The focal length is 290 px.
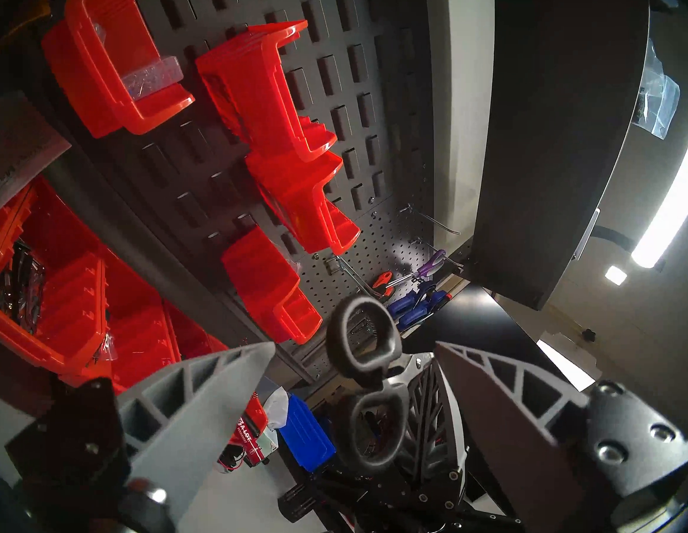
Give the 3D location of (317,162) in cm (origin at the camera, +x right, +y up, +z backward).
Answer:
(-2.7, 10.5, -28.7)

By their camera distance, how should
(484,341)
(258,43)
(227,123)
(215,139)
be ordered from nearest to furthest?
(258,43) < (227,123) < (215,139) < (484,341)

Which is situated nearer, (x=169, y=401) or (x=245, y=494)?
(x=169, y=401)

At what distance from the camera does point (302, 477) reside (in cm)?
77.9

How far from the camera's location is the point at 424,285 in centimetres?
82.1

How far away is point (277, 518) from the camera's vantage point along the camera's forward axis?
0.522 metres

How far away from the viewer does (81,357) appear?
0.635ft

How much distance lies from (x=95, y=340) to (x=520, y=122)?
0.778 meters

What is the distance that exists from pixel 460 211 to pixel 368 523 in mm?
1056

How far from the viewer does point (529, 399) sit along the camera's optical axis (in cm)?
7.2

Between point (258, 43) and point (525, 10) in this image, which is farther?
point (525, 10)

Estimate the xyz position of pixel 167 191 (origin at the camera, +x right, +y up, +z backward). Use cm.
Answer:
(-21.9, 9.3, -34.0)

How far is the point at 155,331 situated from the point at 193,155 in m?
0.215

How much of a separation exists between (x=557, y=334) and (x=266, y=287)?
1258 millimetres

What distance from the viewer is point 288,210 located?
300 mm

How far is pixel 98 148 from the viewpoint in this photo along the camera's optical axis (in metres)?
0.267

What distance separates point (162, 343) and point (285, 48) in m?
0.379

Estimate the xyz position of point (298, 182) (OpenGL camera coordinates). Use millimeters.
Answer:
(-45, 83, -283)

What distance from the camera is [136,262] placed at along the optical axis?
0.363m

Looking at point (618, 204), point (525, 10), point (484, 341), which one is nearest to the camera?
point (525, 10)

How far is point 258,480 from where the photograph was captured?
1.918 feet

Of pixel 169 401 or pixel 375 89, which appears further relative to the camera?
pixel 375 89

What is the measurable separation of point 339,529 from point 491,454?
988 mm
